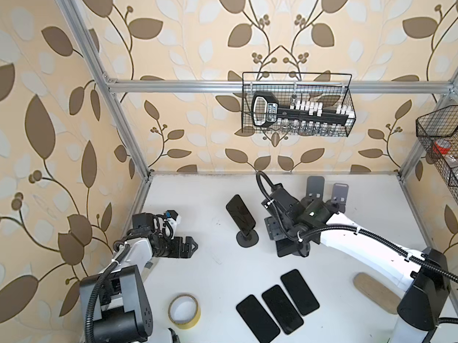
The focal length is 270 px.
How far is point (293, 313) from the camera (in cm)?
84.2
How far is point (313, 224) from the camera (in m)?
0.545
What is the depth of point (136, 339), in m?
0.456
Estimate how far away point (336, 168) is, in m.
1.240
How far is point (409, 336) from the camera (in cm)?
56.3
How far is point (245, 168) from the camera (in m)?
1.242
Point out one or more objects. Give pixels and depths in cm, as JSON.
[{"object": "black handled tool in basket", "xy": [266, 110], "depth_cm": 85.6}, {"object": "yellow tape roll", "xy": [185, 326], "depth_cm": 83.0}, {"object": "back wire basket", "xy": [318, 104], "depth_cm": 82.5}, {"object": "red cap plastic bottle", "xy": [441, 146], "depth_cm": 89.1}]
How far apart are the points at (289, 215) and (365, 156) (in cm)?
74.7
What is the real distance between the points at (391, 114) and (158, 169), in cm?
101.7
